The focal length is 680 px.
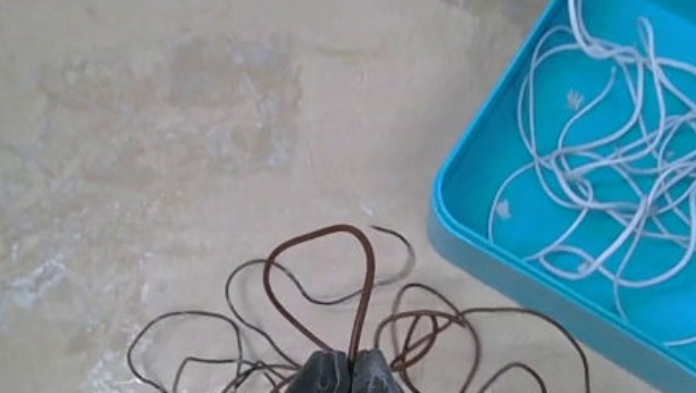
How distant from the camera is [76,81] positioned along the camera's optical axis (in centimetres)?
38.8

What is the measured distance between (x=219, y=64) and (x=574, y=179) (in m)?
0.199

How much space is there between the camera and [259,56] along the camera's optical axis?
384 mm

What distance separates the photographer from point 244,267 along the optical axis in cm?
34.9

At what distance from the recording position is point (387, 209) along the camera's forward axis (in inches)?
13.89

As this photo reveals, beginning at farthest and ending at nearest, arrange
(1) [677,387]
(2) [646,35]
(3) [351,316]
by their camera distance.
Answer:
(2) [646,35] → (3) [351,316] → (1) [677,387]

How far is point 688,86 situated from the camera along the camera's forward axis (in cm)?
35.7

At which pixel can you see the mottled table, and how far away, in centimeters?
(100, 102), 38.3 centimeters

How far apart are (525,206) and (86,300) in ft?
0.750

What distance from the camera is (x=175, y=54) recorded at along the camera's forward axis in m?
0.388

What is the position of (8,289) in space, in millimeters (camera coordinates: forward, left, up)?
(355, 173, -48)

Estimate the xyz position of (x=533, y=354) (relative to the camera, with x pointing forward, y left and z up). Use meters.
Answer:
(0.326, -0.091, -0.078)

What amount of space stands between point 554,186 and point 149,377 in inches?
8.88

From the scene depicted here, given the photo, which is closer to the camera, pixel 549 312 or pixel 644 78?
pixel 549 312

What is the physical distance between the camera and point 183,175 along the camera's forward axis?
367mm

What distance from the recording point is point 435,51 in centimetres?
37.7

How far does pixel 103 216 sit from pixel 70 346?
0.224ft
